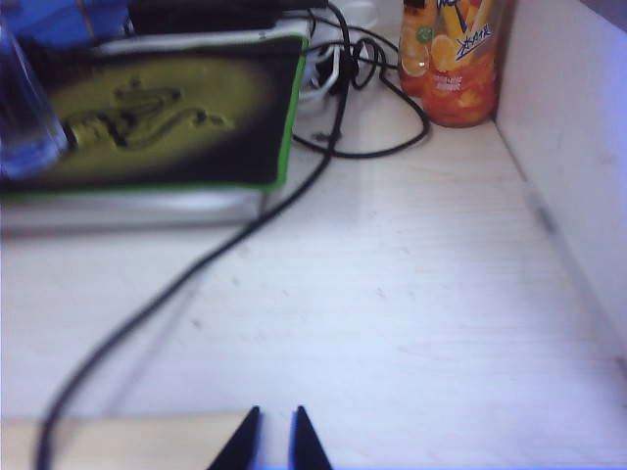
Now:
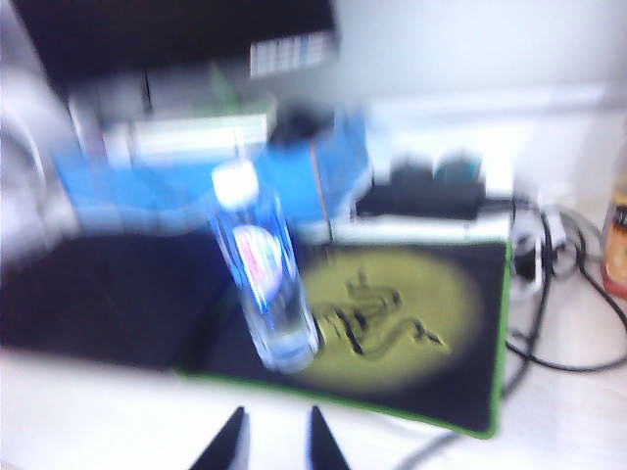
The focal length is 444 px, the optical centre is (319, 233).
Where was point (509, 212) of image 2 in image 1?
[309, 21]
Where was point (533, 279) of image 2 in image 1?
[330, 74]
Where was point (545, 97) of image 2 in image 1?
out of view
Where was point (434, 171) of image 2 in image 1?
out of view
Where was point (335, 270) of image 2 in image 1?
[101, 82]
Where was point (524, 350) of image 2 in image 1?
[326, 146]
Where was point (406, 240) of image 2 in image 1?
[192, 48]
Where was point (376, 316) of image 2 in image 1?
[149, 113]
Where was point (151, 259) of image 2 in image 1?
out of view
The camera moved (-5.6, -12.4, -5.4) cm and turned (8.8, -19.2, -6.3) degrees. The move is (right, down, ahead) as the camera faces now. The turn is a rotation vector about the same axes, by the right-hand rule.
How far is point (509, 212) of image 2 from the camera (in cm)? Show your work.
Same point in image 1: (309, 21)
Lens distortion: small
Corrected for the turn = (309, 21) rotated by (-8.8, 19.2, 6.3) degrees = (479, 99)
Parallax in y = 99 - 212 = -113 px
Pixels from centre = 99 - 233 = -134 px
Depth = (focal length * move down - pixels from centre * move ahead) / parallax = (444 * (-12.4) - (-134) * (-5.4)) / (-113) = (-5505.6 - 723.6) / (-113) = -6229.2 / (-113) = 55.1 cm
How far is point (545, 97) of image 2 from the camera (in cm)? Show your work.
Same point in image 1: out of view, so can't triangulate
Depth: about 62.2 cm
